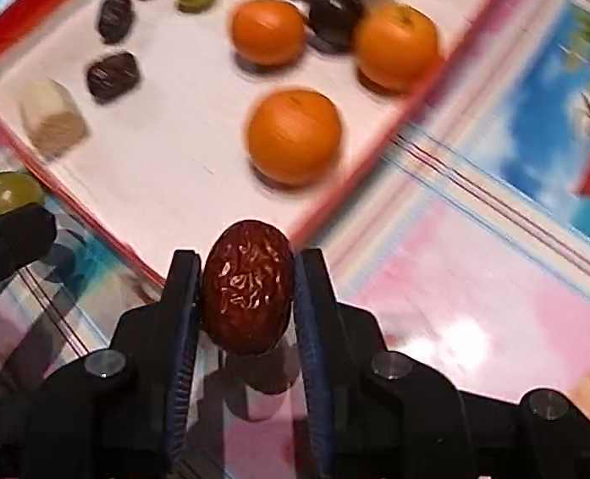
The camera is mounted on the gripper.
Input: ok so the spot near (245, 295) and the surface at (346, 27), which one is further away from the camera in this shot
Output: That's the surface at (346, 27).
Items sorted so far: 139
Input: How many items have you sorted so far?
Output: 139 items
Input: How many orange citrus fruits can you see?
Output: Three
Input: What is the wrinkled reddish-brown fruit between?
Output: Your two gripper fingers
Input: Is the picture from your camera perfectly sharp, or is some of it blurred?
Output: Some of it is blurred, especially the tray and the things on it.
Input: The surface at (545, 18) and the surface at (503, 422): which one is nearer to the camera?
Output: The surface at (503, 422) is in front.
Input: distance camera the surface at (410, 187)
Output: Approximately 196 mm.
